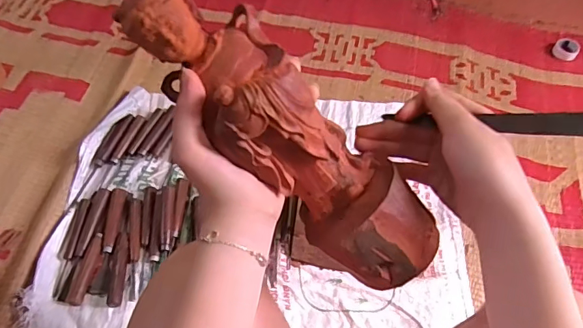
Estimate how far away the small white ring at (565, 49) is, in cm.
96.2
